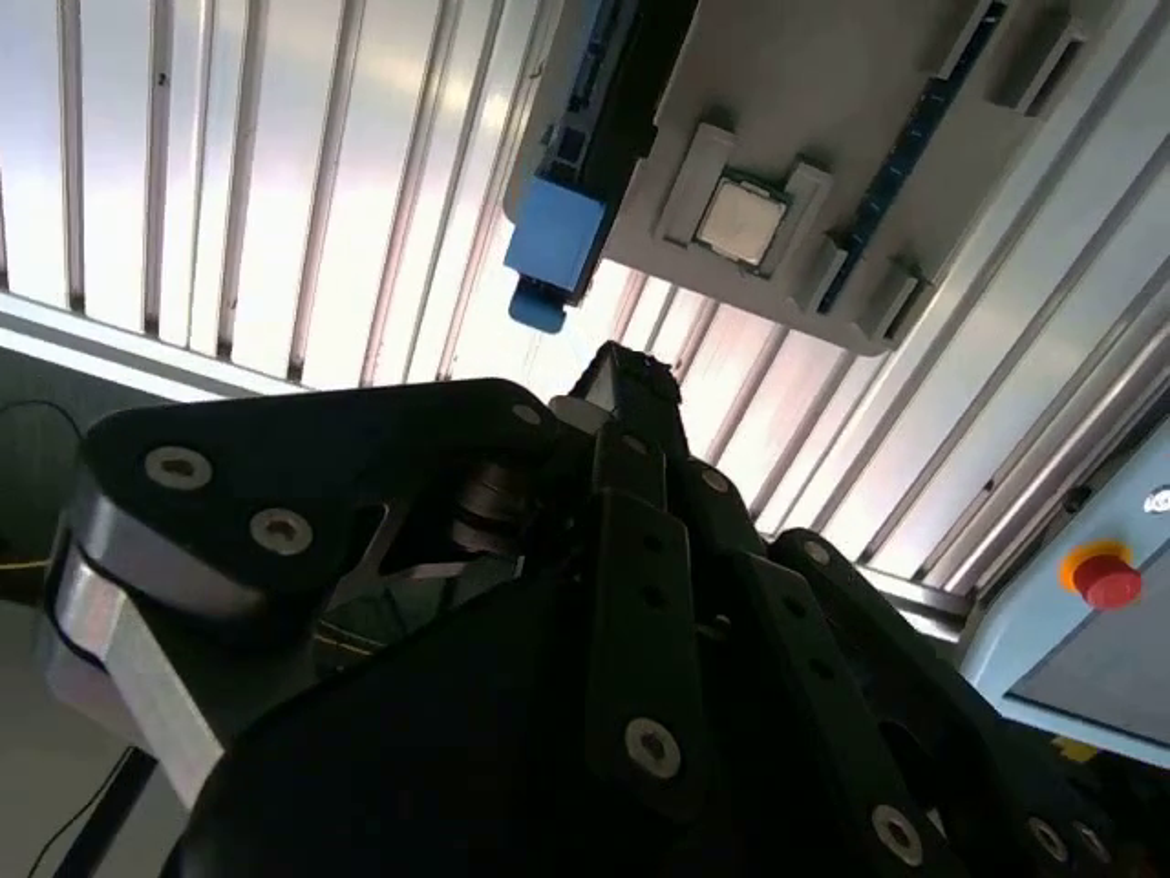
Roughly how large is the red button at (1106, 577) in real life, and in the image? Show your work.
Real size ≈ 2.8 cm
Endpoints: (1106, 555), (1106, 608)
Size in the image = 608 - 555 = 53 px
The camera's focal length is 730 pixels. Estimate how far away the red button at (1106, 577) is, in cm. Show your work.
Depth = focal length × real size / size in the image = 730 × 2.8 / 53 = 38.6 cm
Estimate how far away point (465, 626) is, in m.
0.077
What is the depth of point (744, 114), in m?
0.317
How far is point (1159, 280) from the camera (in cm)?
35.4
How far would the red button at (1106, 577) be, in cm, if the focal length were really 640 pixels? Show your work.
Depth = focal length × real size / size in the image = 640 × 2.8 / 53 = 33.8 cm
